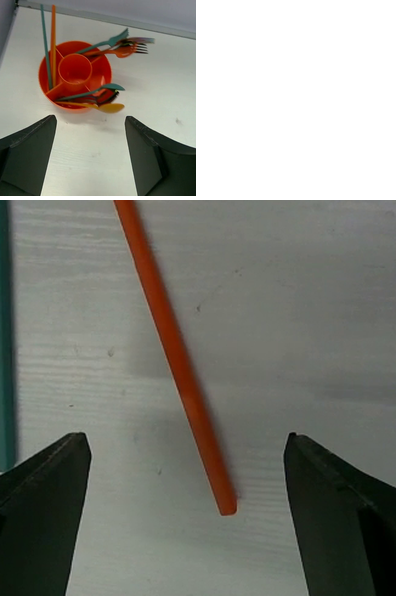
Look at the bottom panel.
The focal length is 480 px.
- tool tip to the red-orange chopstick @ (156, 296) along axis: 4 centimeters
